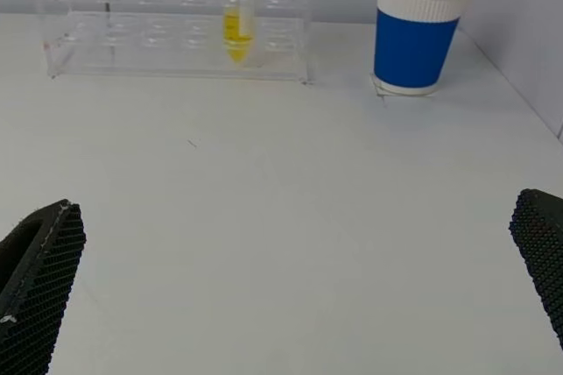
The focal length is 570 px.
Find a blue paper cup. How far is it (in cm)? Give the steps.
Pixel: (418, 13)
Edge pixels: (375, 30), (452, 34)
Apparent size = √((452 - 375)² + (34 - 30)²) = 77 px
Physical size ≈ 6.3 cm
Distance = focal length · physical size / apparent size = 570 · 6.3 / 77 = 46.6 cm
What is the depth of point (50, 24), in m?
0.525
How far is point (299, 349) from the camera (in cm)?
27.8
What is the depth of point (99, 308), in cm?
29.4
